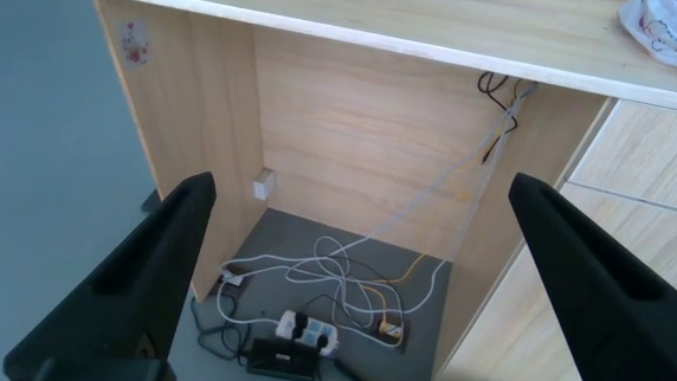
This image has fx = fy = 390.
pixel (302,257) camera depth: 137.9 cm
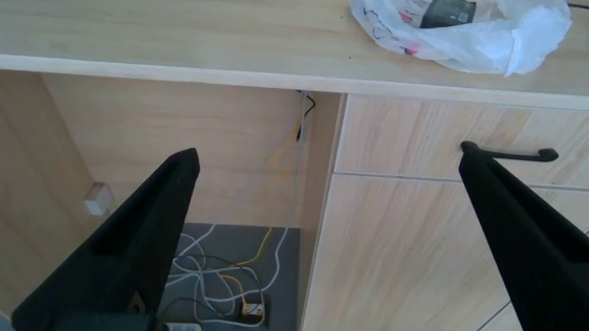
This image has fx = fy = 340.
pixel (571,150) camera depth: 45.7 cm
